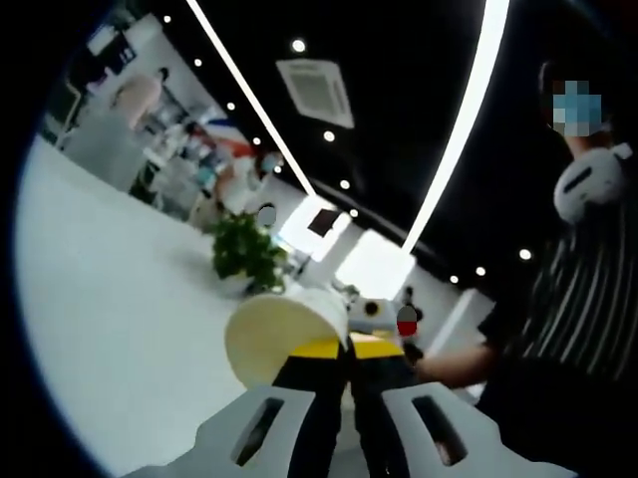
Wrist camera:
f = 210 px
[request] Distance, the square ceiling vent at pixel (x=317, y=88) to the paper cup at pixel (x=282, y=331)?
[reply] 2.44m
[request] What distance separates the paper cup at pixel (x=282, y=331) from the camera?
[reply] 0.10m
[request] Quick one: depth of pixel (x=433, y=280)?
[reply] 4.98m
[request] which is nearer, pixel (x=318, y=233) or the potted green plant at pixel (x=245, y=251)
[reply] the potted green plant at pixel (x=245, y=251)
[request] How far apart, point to point, are the potted green plant at pixel (x=245, y=251) and pixel (x=484, y=311)?
[reply] 5.38m
[request] What is the direct line distance between pixel (x=408, y=373) and pixel (x=433, y=280)?
[reply] 5.49m
